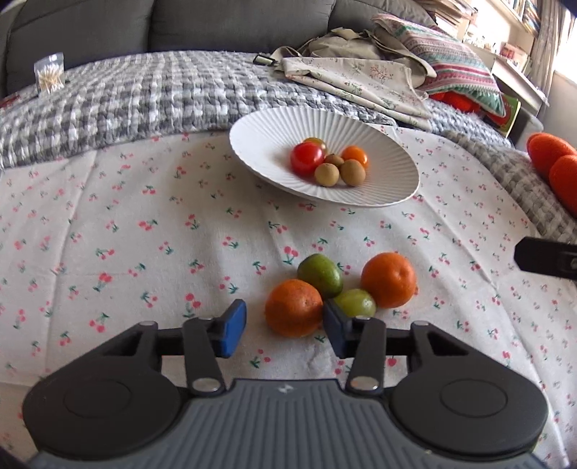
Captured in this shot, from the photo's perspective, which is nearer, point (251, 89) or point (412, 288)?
point (412, 288)

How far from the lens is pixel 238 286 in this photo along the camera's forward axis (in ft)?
0.620

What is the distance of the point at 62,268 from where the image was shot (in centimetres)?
17.0

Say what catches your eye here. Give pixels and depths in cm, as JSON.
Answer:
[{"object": "green fruit", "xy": [320, 274], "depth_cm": 18.5}, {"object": "small orange fruit", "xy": [355, 155], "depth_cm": 28.8}, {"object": "white ribbed bowl", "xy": [274, 144], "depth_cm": 30.5}, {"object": "red tomato", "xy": [307, 159], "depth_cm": 27.4}]

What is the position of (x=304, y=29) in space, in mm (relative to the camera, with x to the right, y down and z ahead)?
(62, -669, 652)

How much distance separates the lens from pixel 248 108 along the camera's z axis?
346 mm

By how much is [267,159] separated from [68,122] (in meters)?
0.297

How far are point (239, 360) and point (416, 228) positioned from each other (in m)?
0.225

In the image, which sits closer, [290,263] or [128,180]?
[290,263]

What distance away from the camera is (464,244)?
0.261 meters

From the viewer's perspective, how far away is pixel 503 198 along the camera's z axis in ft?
1.059

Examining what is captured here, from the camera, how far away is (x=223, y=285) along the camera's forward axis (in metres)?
0.187

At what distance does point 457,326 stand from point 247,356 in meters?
0.172

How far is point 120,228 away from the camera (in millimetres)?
210

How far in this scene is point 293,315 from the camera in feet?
0.505

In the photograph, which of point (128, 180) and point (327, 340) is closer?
point (327, 340)

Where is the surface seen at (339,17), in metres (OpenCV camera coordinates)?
(0.192, -0.782, 0.679)

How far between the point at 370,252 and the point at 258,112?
0.224 metres
